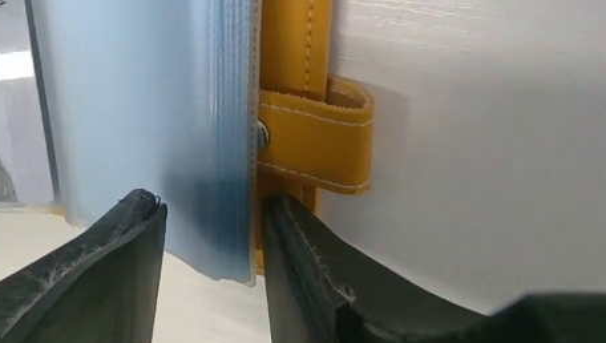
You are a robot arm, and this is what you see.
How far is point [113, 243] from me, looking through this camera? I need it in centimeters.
10.0 cm.
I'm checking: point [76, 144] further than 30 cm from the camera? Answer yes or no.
No.
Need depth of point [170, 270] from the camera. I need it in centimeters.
18.4 cm.
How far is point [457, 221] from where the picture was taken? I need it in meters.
0.144 m.
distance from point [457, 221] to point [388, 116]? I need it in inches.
1.2 in.
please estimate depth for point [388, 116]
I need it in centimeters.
13.7 cm.
